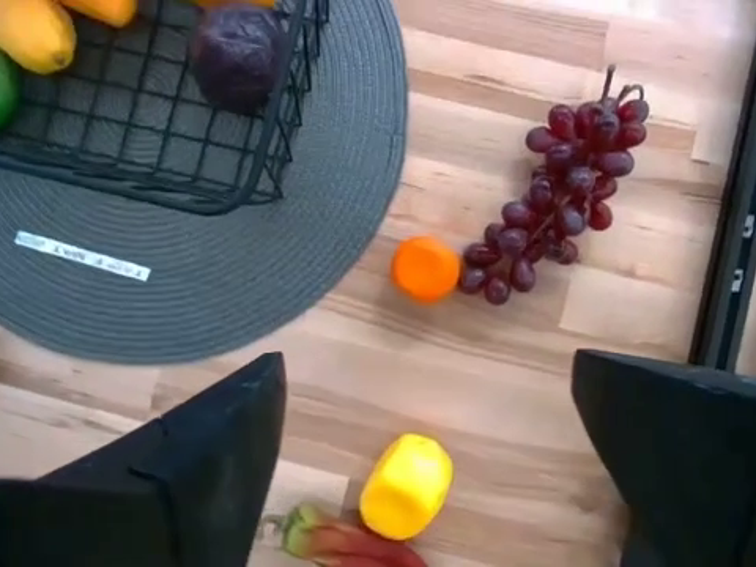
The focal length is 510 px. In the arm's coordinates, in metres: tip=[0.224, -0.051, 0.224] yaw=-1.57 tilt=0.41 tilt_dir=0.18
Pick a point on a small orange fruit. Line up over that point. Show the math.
Small orange fruit: at (424, 270)
Spot straight below the gripper: (428, 329)
Gap right in the image ≈ -0.003 m
Gap up in the image ≈ 0.039 m
Image right, in the arm's axes = (cos(yaw), sin(yaw)) = (cos(-1.57), sin(-1.57)) = (0.001, -1.000)
Image up, in the arm's axes = (-sin(yaw), cos(yaw)) = (1.000, 0.001)
Move = gap right × image right + gap up × image up = -0.003 × (0.001, -1.000) + 0.039 × (1.000, 0.001) = (0.039, 0.003) m
Goal = tip + move = (0.224, -0.051) + (0.039, 0.003) = (0.263, -0.048) m
Distance to move = √(0.039² + 0.003²) = 0.039 m
Lined up before the move (within 0.02 m)? 0.039 ≥ 0.02, so no
